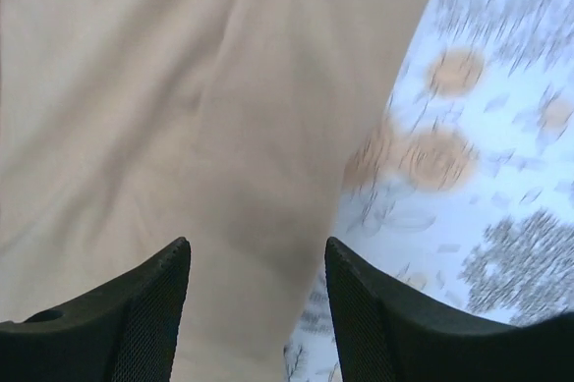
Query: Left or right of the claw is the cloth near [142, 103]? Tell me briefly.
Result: With the gripper as reference, the cloth near [142, 103] sits to the left.
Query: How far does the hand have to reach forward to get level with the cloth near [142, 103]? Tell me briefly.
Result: Along the tool axis, the cloth near [142, 103] sits beyond the tool tip by 0.083 m.
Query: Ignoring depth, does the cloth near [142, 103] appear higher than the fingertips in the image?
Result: Yes.
